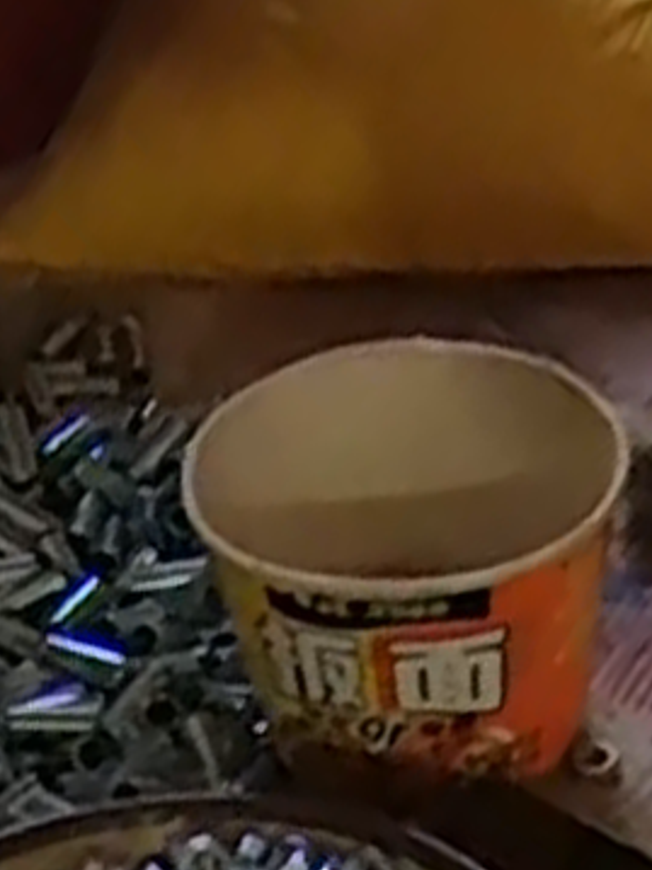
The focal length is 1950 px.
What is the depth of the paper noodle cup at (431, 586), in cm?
66.5
